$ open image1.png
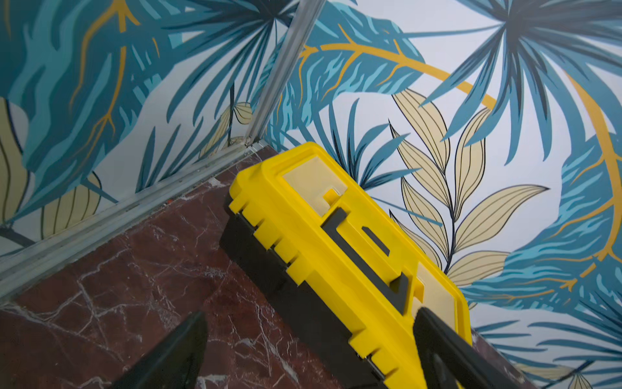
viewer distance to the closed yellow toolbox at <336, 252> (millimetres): 235
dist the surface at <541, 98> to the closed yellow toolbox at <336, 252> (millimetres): 462
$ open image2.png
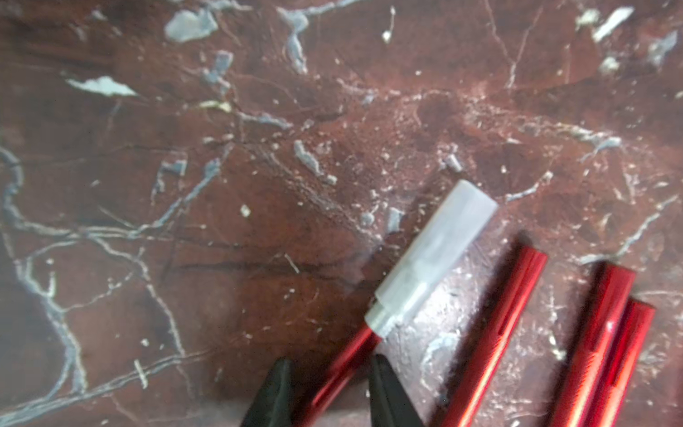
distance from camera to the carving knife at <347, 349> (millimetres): 98
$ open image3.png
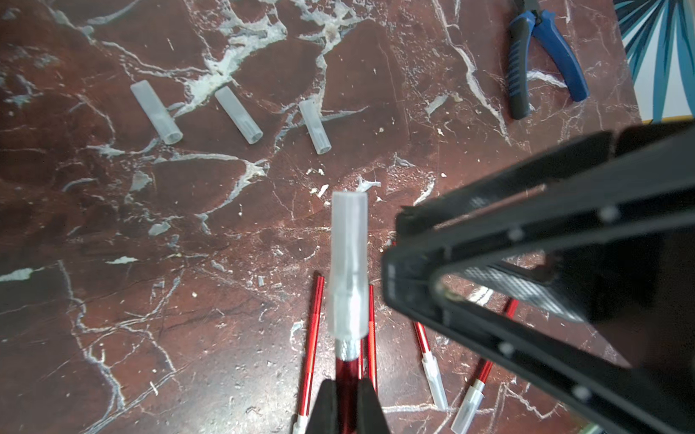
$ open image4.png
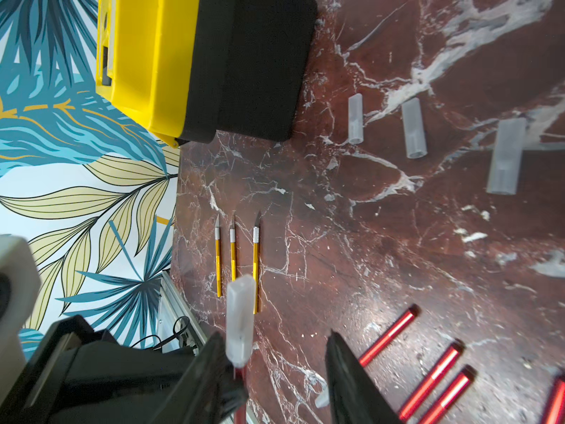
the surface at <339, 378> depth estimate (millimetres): 79
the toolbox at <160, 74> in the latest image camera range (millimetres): 172
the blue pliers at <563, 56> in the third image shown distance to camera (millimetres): 347
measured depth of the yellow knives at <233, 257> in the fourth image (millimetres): 382
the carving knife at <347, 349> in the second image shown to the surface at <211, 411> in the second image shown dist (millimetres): 48
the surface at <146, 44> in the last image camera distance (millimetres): 168
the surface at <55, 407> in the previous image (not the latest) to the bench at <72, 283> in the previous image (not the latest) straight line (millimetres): 67
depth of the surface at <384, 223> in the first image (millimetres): 329
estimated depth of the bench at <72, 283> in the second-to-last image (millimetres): 169
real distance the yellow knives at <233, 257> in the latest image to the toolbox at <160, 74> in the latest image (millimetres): 267
